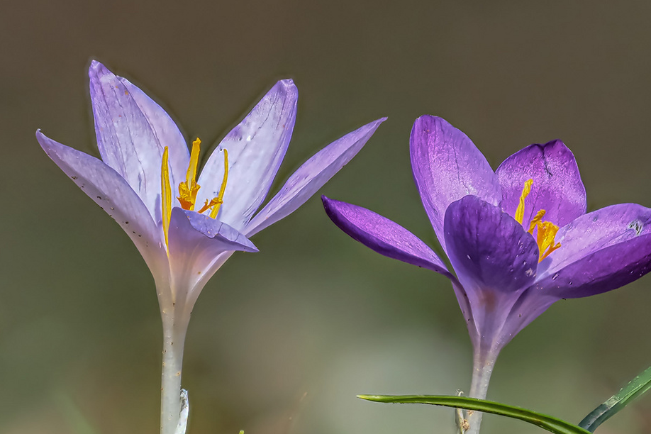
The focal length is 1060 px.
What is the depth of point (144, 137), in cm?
19.5
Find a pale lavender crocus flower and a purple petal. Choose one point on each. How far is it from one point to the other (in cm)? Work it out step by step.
Pale lavender crocus flower: at (191, 229), depth ≈ 17.9 cm
Purple petal: at (135, 135), depth ≈ 19.4 cm
Difference across the image ≈ 2.2 cm
Depth difference = 19.4 − 17.9 = 1.5 cm
Distance = √(difference across the image² + depth difference²) = √(2.2² + 1.5²) = 2.7 cm
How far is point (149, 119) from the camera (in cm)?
19.7
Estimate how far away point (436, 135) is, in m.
0.194
